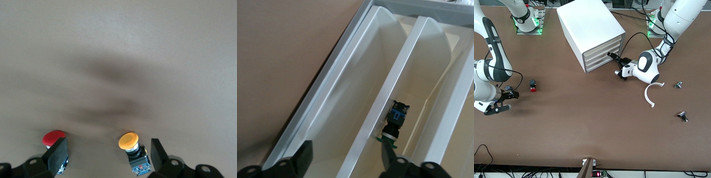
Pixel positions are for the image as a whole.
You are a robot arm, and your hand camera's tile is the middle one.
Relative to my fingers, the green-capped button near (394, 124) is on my right.
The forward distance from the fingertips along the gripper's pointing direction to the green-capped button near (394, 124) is 9.1cm.
